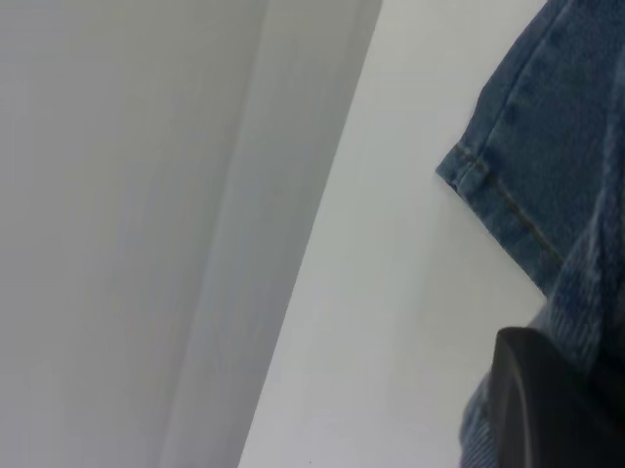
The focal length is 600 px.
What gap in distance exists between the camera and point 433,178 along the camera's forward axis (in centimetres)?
30.7

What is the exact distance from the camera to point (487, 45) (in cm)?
28.9

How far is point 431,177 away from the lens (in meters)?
0.308

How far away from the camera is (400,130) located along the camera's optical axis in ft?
1.059

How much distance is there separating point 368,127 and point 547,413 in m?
0.262

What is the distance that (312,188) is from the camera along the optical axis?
0.369m

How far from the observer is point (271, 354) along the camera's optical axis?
1.307ft

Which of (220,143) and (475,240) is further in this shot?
(220,143)

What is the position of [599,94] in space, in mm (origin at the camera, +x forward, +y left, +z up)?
(222, -103, 54)

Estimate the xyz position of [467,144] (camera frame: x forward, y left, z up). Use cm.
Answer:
(28.9, -7.1, 4.7)

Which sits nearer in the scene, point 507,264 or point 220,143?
point 507,264

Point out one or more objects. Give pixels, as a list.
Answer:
- pale wall (117,235)
- leg hem (479,175)

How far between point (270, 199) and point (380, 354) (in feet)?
0.424

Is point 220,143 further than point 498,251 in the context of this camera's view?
Yes

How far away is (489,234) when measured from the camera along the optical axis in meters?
0.285

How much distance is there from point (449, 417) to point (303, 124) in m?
0.195

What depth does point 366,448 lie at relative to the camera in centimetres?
33.0
